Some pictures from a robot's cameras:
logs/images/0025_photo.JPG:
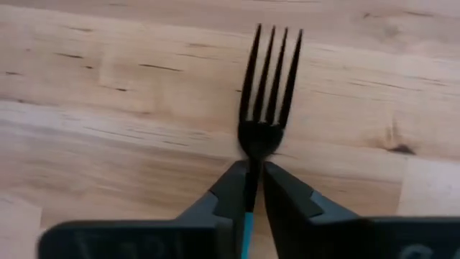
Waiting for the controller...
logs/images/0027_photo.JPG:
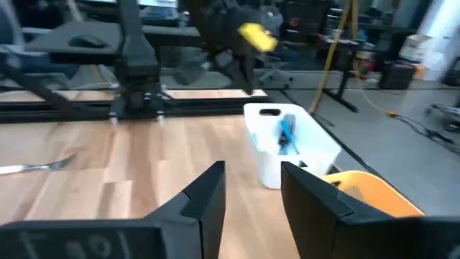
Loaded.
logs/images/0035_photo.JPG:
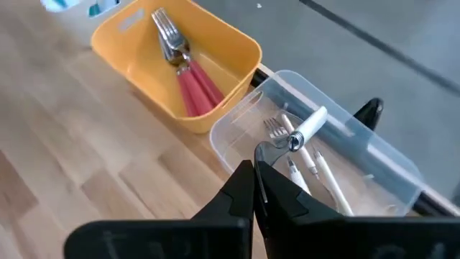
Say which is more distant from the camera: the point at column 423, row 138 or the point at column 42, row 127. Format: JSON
{"result": "point at column 423, row 138"}

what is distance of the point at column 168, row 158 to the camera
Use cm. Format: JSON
{"result_cm": 32.0}

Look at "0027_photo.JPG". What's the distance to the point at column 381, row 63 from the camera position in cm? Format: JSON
{"result_cm": 384.9}

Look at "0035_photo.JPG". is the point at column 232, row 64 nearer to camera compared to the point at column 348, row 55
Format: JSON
{"result": true}

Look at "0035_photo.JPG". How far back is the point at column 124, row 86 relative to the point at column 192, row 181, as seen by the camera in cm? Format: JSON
{"result_cm": 5.6}

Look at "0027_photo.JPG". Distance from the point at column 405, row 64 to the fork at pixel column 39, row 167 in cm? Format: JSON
{"result_cm": 472.4}

